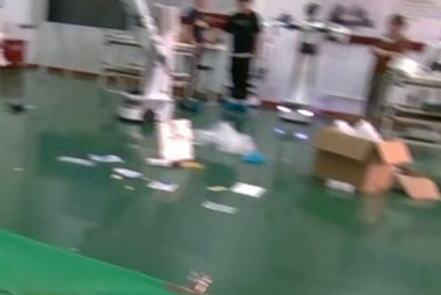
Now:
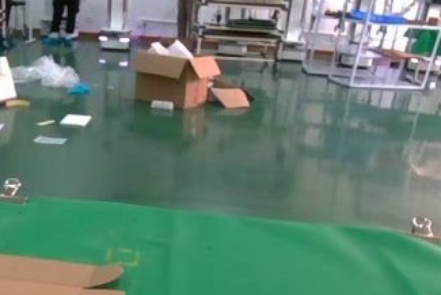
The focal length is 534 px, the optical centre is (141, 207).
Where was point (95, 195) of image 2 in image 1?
[257, 271]
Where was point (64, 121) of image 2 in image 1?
[234, 189]
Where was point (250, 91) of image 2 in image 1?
[440, 182]
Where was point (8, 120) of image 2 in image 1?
[181, 181]
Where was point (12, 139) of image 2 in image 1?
[182, 200]
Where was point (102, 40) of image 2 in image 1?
[282, 110]
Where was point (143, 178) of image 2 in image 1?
[310, 262]
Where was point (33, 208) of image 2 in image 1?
out of view
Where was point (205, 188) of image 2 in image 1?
[379, 284]
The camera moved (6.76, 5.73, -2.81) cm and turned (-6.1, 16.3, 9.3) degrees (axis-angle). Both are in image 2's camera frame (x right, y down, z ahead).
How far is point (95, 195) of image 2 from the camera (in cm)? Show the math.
In image 1: (257, 271)
Lens distortion: small
With the camera's turn undone = (257, 271) rotated by (6.1, -16.3, -9.3) degrees = (108, 206)
Parallax in x = 108 - 95 = 13 px
Pixels from centre = 108 - 141 = -33 px
Depth = (focal length * move right - pixels from centre * move ahead) / parallax = (534 * 6.76 - (-33) * (-2.81)) / 13 = (3609.84 - 92.73) / 13 = 3517.11 / 13 = 270.5 cm
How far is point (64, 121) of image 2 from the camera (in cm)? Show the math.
In image 1: (234, 189)
Lens distortion: small
With the camera's turn undone = (234, 189) rotated by (6.1, -16.3, -9.3) degrees = (73, 129)
Parallax in x = 73 - 64 = 9 px, too small to triangulate
Depth by eye ~ 367.9 cm
